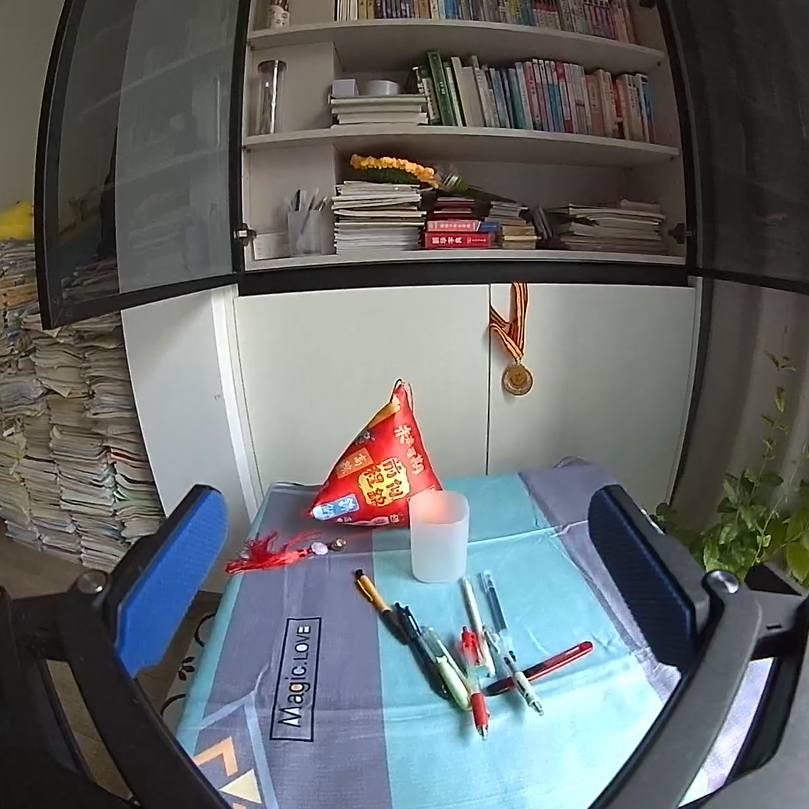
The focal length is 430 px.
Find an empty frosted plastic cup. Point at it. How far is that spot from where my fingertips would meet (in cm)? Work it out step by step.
Where the fingertips would meet: at (413, 478), depth ≈ 13.1 cm
Empty frosted plastic cup: at (439, 536), depth ≈ 45.1 cm
Forward = object depth - fingertip depth = 45.1 - 13.1 = 32.0 cm
Right of the fingertips ≈ 2.8 cm
Down from the fingertips ≈ 15.4 cm
Straight-line distance = √(forward² + right² + down²) = √(32.0² + 2.8² + 15.4²) = 35.6 cm
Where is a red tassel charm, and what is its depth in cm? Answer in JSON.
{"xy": [277, 553], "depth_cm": 51.4}
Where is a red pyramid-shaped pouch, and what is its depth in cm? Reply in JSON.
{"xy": [383, 469], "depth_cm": 54.5}
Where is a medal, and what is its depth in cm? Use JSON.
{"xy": [514, 377], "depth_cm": 88.2}
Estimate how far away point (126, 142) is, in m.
0.47
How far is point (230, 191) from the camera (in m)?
0.78
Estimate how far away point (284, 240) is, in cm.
88.3
